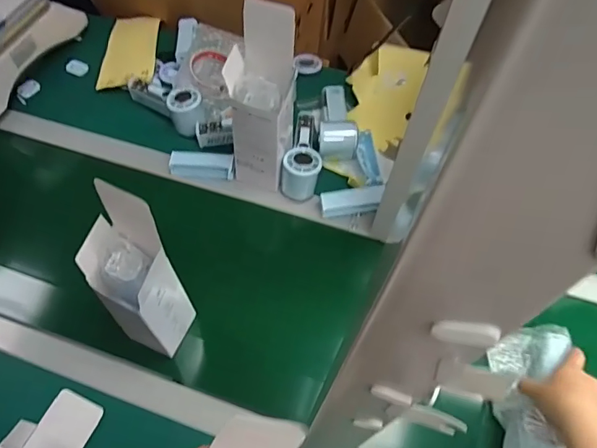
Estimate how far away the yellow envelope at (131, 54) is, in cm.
85.8
